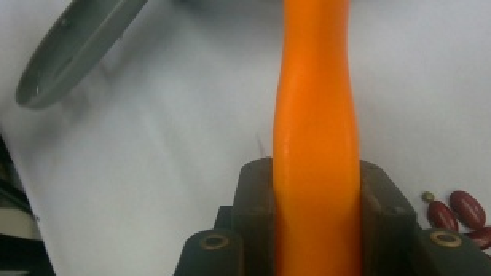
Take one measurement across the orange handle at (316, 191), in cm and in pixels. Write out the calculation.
Physical span ≈ 1.8 cm
Endpoints: (275, 191), (359, 191)
Apparent span = 359 - 275 = 84 px
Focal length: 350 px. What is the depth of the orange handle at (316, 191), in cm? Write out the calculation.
Distance = focal length × physical span / apparent span = 350 × 1.8 / 84 = 7.5 cm
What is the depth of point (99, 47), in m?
0.178
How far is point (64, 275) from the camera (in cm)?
22.1
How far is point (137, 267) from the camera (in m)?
0.197
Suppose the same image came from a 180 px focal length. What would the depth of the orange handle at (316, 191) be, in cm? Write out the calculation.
Distance = focal length × physical span / apparent span = 180 × 1.8 / 84 = 3.9 cm
